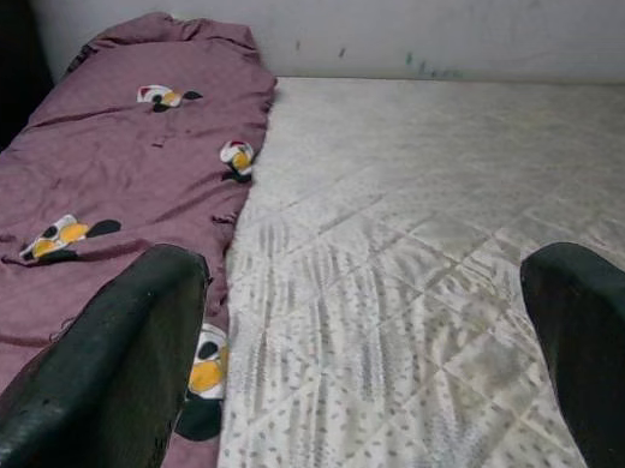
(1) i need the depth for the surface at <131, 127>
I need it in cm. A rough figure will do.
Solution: Approx. 95 centimetres
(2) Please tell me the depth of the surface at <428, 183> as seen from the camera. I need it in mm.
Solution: Approx. 867 millimetres
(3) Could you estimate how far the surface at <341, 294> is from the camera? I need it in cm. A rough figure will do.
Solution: Approx. 64 centimetres
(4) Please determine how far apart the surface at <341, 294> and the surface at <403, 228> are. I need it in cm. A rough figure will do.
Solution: Approx. 18 centimetres
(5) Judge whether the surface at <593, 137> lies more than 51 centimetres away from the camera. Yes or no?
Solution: Yes
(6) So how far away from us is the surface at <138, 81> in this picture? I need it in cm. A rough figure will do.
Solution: Approx. 107 centimetres
